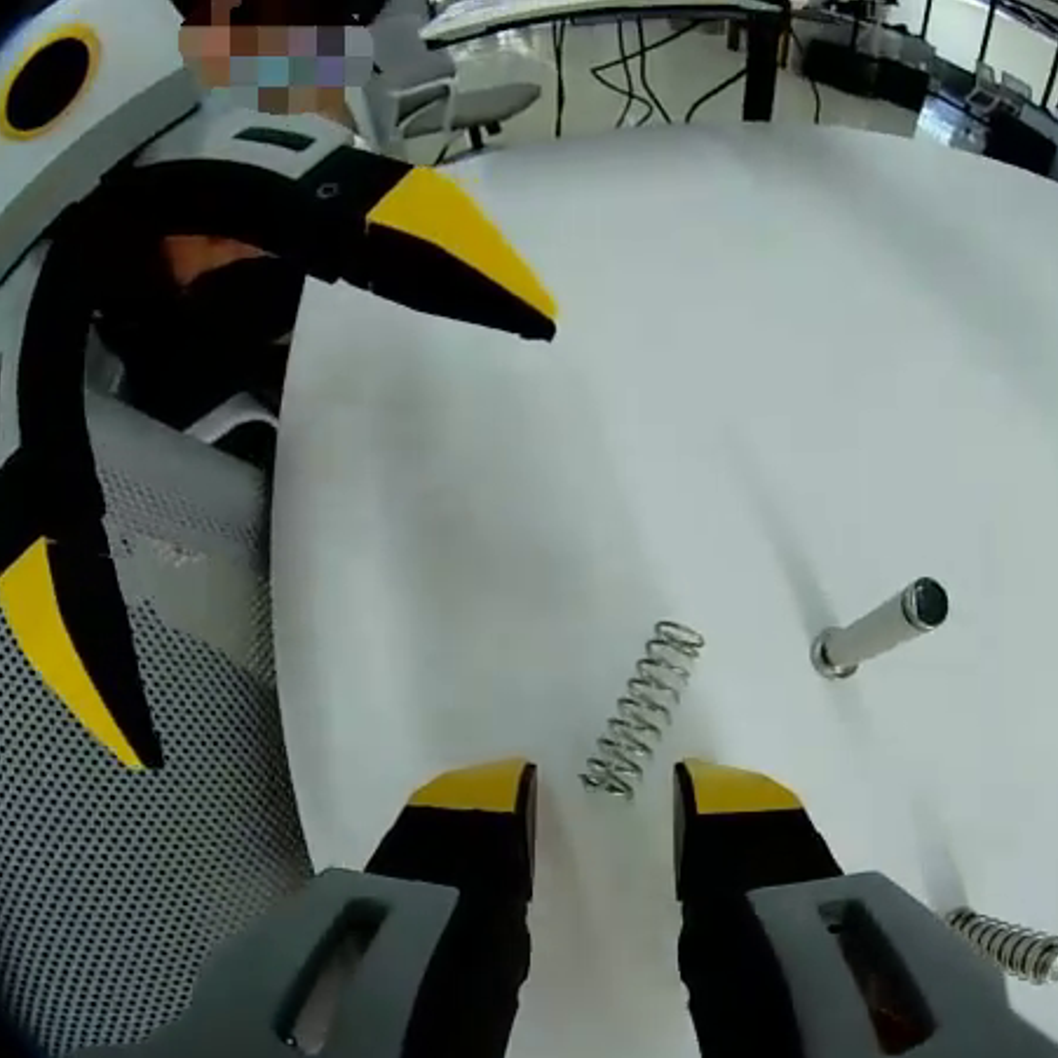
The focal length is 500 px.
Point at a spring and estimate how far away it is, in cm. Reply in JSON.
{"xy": [641, 700], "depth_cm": 14.2}
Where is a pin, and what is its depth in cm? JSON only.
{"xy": [878, 627], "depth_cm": 10.4}
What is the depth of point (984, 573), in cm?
14.5
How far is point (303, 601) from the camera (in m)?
0.16
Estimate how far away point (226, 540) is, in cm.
16.5
